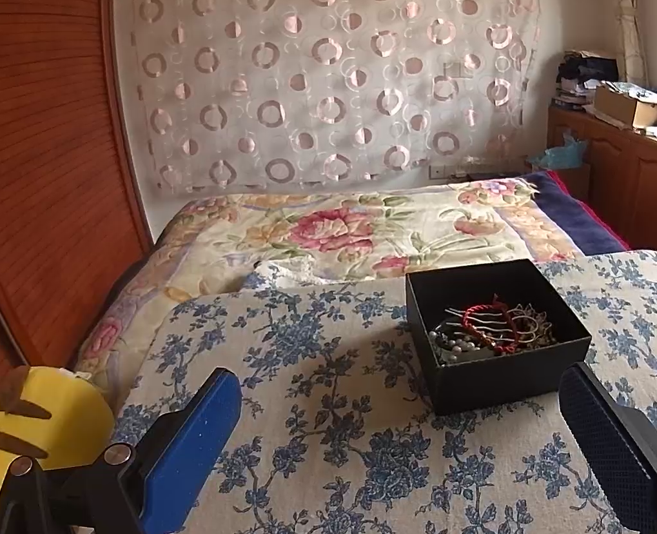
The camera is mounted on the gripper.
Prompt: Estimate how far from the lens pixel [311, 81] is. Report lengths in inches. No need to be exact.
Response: 76 in or so.

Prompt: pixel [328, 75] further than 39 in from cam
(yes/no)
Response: yes

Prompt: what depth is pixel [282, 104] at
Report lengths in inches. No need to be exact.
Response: It's roughly 79 in from the lens.

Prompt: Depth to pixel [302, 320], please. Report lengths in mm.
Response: Estimated at 423 mm.

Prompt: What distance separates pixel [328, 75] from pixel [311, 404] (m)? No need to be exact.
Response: I get 1.96 m.

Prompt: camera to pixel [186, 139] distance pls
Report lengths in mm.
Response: 2072 mm or so.

